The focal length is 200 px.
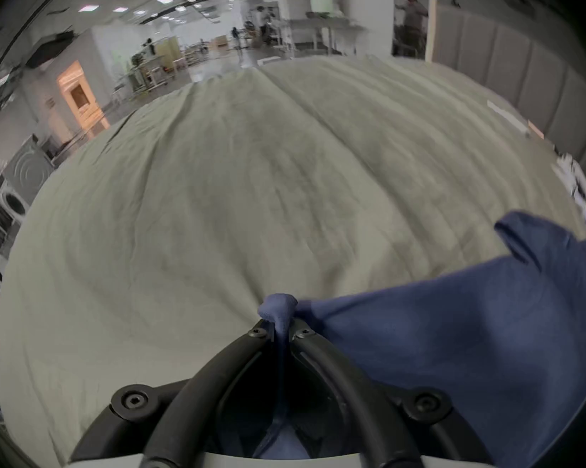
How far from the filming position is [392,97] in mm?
242

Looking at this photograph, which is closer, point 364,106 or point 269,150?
point 269,150

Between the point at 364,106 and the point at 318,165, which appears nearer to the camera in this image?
the point at 318,165

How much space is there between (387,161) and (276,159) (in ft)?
0.317

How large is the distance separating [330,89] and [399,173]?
8.13 inches

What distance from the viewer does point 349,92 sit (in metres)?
0.249

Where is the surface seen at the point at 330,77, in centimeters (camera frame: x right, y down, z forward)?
(7.4, -29.2, 30.0)

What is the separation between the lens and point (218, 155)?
18.0 centimetres

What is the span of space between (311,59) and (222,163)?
520 mm

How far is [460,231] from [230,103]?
1.068 feet

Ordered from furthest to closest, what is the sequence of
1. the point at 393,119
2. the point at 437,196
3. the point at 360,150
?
the point at 393,119, the point at 360,150, the point at 437,196

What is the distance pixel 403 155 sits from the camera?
0.521ft

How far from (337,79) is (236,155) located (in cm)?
27.1

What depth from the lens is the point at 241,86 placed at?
309 mm

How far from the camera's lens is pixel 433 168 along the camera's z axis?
0.489 ft

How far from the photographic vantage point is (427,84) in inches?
11.86

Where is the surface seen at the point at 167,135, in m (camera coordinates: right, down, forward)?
(-0.174, -0.139, 0.225)

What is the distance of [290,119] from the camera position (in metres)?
0.205

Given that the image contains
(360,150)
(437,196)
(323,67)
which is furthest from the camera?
(323,67)

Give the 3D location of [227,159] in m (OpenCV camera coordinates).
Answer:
(-0.062, -0.071, 0.176)

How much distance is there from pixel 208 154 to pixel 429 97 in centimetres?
37.8

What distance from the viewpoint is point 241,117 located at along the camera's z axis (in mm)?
221

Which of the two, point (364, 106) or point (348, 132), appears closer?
point (348, 132)
